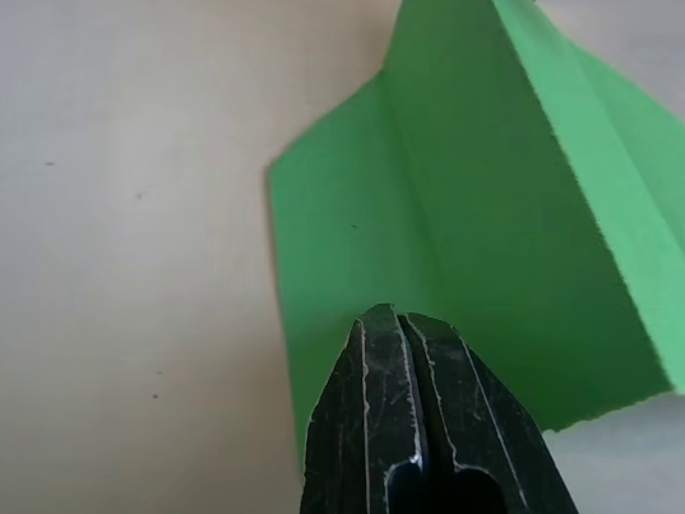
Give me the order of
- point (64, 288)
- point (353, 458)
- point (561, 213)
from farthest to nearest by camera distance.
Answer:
point (64, 288), point (561, 213), point (353, 458)

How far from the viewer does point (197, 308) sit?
0.357 feet

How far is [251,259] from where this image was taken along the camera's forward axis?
116 millimetres

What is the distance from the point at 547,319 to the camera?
0.081 metres

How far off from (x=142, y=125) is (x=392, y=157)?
65 millimetres

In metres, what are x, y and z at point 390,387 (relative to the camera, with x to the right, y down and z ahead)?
(0.007, 0.017, 0.066)

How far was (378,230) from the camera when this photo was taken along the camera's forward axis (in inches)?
4.58

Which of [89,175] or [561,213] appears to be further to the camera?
[89,175]

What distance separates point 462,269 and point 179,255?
6.3 centimetres

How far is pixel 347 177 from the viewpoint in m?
0.125

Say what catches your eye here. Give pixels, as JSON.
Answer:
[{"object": "paper", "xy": [507, 204]}]

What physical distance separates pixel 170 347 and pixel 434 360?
0.058 metres

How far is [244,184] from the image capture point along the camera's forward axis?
126mm

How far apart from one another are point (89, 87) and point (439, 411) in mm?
127

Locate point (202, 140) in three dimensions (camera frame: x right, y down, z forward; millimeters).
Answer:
(-36, -30, 131)

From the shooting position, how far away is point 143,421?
0.313ft

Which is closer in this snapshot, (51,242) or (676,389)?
(676,389)

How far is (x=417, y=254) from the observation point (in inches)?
4.45
